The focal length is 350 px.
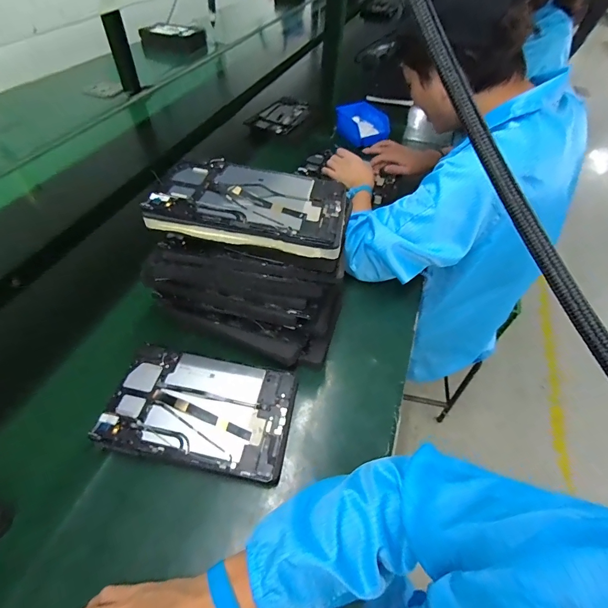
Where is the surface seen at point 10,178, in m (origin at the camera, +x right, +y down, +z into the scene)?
(-0.933, -0.398, 1.118)

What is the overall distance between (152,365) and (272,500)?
0.255 meters

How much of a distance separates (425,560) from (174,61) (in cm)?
207.5

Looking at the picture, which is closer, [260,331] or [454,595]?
[454,595]

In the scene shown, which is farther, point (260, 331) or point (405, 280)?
point (405, 280)

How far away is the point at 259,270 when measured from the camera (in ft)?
1.558

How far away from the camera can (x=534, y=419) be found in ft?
4.406

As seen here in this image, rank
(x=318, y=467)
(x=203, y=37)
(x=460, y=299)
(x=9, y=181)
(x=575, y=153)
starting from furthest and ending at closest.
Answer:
(x=203, y=37) > (x=9, y=181) > (x=460, y=299) > (x=575, y=153) > (x=318, y=467)

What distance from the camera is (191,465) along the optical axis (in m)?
0.446

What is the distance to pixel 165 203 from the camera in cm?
44.0

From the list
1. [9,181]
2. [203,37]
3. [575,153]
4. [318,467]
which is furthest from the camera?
[203,37]

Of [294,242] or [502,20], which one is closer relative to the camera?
[294,242]

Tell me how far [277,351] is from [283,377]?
4.7 cm

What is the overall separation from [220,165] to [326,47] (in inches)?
24.97

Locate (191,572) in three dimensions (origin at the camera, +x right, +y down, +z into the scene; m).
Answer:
(-0.132, 0.314, 0.412)

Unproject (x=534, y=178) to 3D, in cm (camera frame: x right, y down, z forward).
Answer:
(35.7, -19.4, 54.3)

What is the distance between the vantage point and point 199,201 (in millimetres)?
453

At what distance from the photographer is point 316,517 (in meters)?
0.368

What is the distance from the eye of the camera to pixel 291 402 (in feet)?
1.660

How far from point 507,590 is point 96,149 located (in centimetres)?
160.7

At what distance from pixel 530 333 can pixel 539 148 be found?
126.5 cm

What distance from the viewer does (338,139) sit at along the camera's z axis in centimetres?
109.0

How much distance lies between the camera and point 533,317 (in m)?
1.640
